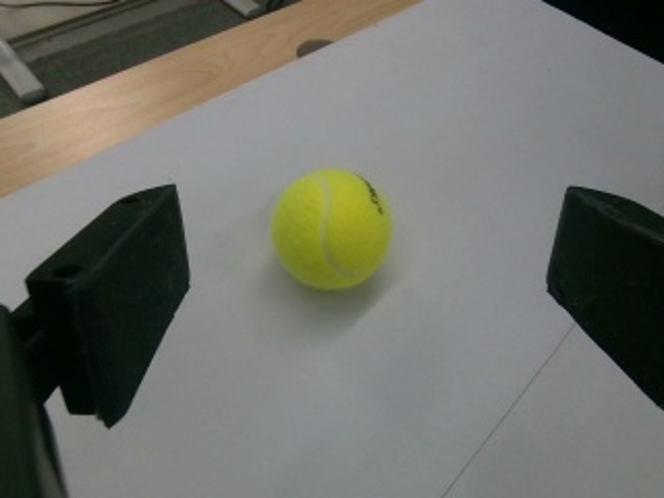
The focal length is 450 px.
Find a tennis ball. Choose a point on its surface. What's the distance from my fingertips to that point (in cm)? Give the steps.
Where the fingertips would meet: pixel (359, 229), depth ≈ 10.8 cm
Tennis ball: pixel (333, 220), depth ≈ 22.2 cm
Ahead = object depth − fingertip depth = 22.2 − 10.8 = 11.4 cm
Right of the fingertips ≈ -0.8 cm
Down from the fingertips ≈ -0.9 cm
Straight-line distance = √(ahead² + right² + down²) = √(11.4² + (-0.8)² + (-0.9)²) = 11.5 cm
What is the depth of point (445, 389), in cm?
24.0
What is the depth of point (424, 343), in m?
0.254
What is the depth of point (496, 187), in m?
0.330
